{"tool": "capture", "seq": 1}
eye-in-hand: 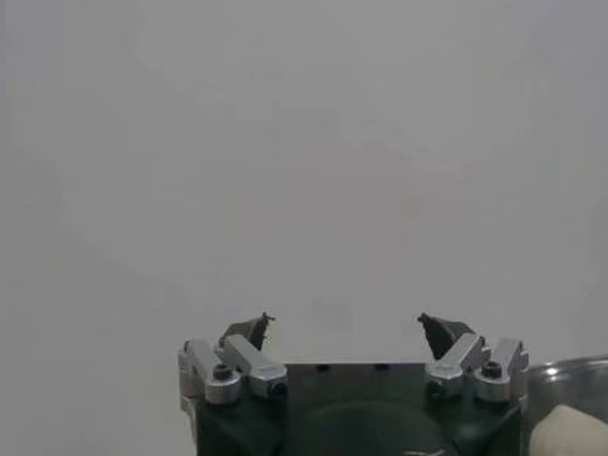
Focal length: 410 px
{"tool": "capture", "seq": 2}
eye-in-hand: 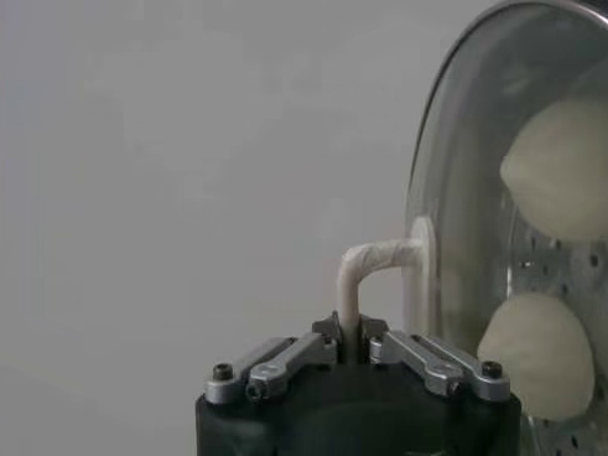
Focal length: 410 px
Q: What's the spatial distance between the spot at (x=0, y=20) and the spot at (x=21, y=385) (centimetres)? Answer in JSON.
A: {"result_cm": 47}
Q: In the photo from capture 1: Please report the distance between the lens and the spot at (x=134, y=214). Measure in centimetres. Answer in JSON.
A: {"result_cm": 54}
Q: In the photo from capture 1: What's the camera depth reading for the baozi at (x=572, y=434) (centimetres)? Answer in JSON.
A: {"result_cm": 34}
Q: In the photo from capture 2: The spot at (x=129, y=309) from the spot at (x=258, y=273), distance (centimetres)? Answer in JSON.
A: {"result_cm": 16}
